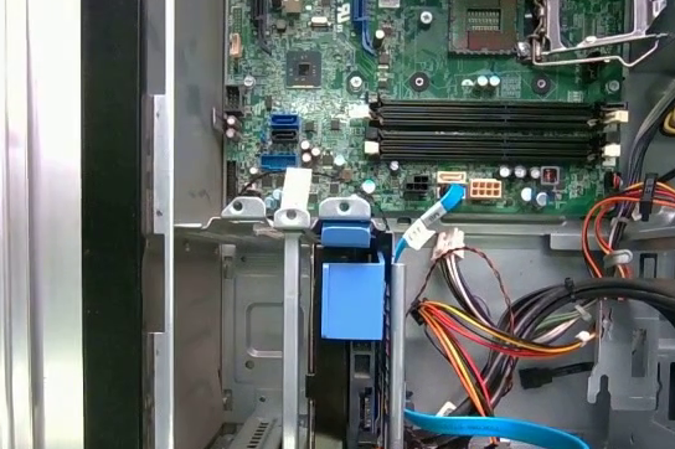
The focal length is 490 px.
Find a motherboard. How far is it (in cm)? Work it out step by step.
Pixel: (400, 88)
Edge pixels: (226, 98), (619, 98)
Apparent span = 619 - 226 = 393 px
Real span ≈ 24.6 cm
Depth = focal length × real span / apparent span = 490 × 24.6 / 393 = 30.7 cm
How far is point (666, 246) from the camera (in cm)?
26.0
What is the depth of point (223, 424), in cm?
31.7
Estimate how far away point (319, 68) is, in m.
0.307
